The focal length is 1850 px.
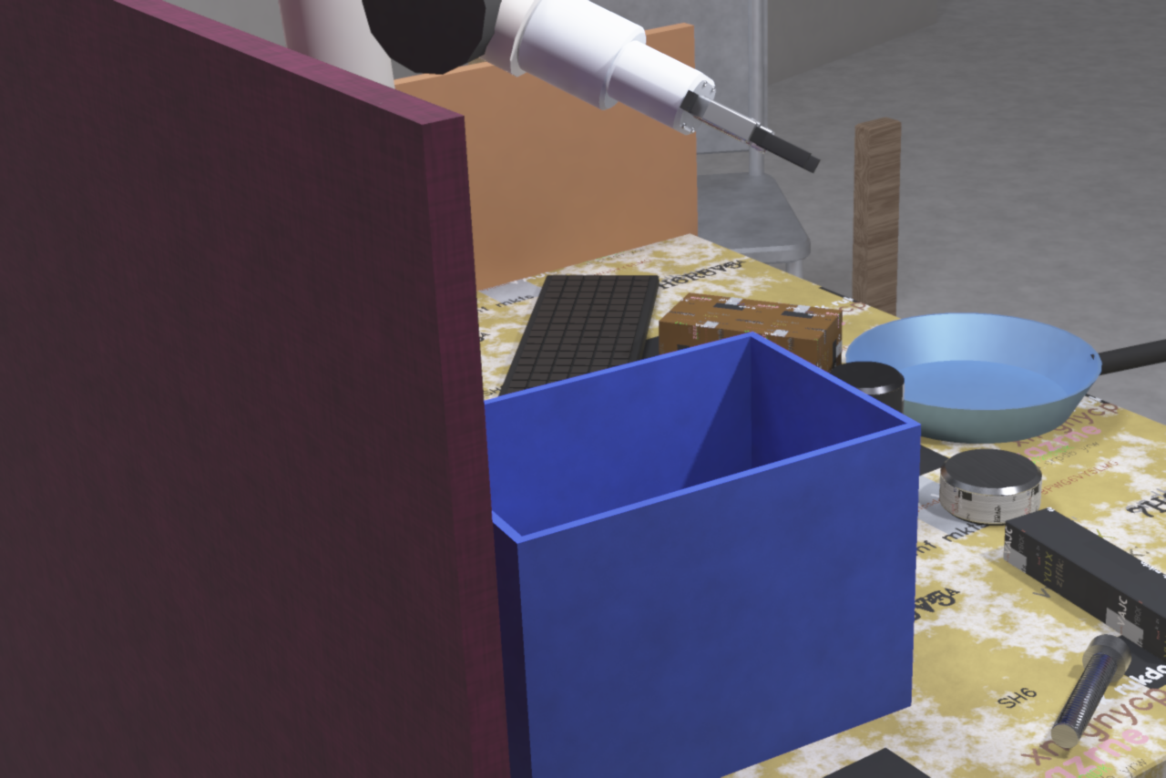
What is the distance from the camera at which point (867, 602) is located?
125.3cm

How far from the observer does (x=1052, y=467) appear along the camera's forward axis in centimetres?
164.4

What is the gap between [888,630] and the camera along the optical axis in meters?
1.272

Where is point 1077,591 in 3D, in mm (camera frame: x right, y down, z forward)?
(380, 156, 1419)

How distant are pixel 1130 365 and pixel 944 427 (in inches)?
8.26

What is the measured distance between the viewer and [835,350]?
1831mm

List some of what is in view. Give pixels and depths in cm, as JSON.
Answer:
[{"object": "bolt", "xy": [1090, 687], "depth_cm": 127.8}]

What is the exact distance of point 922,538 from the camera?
1.534 meters

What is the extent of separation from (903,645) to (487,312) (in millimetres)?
880

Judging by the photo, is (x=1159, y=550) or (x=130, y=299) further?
(x=1159, y=550)

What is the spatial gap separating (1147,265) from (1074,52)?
2.007 meters

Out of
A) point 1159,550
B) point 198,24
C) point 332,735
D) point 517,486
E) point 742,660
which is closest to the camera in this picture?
point 198,24

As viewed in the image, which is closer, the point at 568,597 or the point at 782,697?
the point at 568,597

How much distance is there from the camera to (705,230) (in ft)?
9.973

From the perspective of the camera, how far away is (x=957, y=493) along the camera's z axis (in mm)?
1550

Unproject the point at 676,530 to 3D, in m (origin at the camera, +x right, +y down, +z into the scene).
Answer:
(0.058, 0.088, 1.149)

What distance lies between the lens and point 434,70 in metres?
1.407

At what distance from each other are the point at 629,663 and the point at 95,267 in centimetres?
42.1
